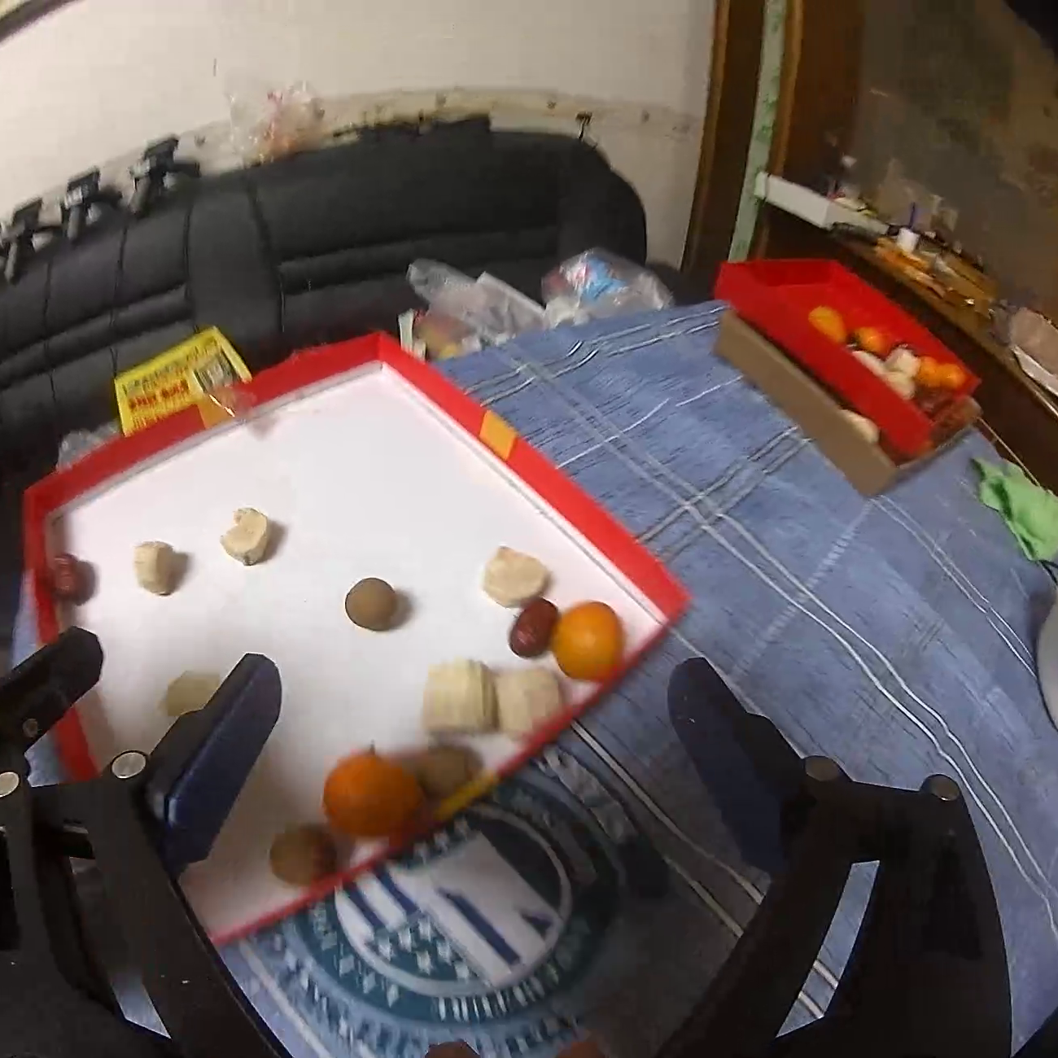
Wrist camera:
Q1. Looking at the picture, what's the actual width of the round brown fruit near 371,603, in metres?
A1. Approximately 0.022 m.

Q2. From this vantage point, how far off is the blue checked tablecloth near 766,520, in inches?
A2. Approximately 10.6 in.

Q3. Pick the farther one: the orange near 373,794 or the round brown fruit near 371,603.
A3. The round brown fruit.

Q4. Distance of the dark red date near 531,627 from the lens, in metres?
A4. Approximately 0.203 m.

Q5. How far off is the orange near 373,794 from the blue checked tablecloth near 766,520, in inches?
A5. Approximately 10.3 in.

